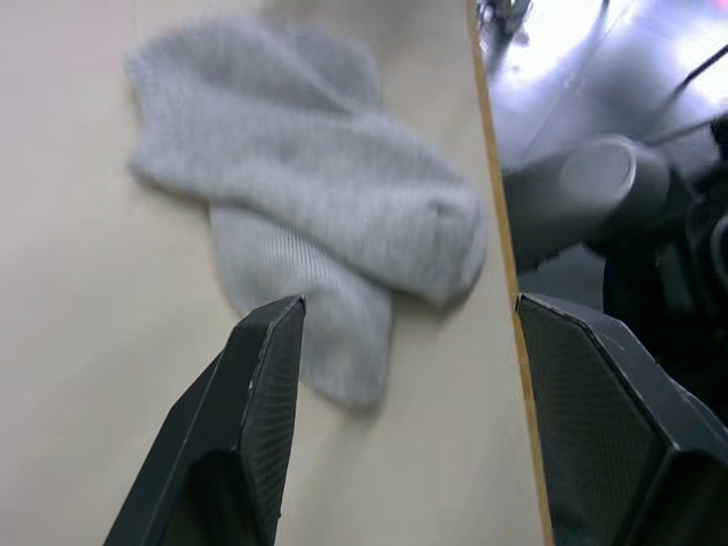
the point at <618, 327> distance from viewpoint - 7.4 cm
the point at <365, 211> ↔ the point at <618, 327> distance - 12.0 cm
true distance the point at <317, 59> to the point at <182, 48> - 6.8 cm
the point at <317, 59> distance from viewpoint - 23.2 cm
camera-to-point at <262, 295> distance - 16.5 cm
